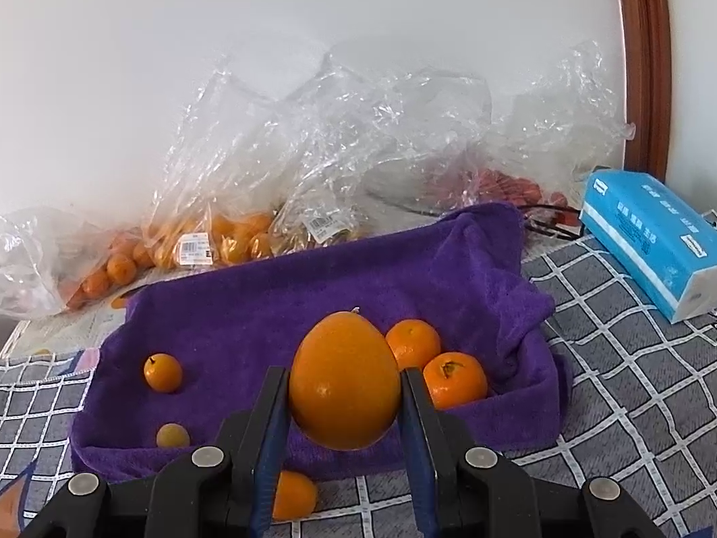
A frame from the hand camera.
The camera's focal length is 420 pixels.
Which side of the image, right or left, is farther from the blue tissue pack at <668, 248>?
=> left
Which way would a fan aimed from the blue tissue pack at <668, 248> at the orange at <345, 379> push the air, right or left as seen by the camera?
=> left
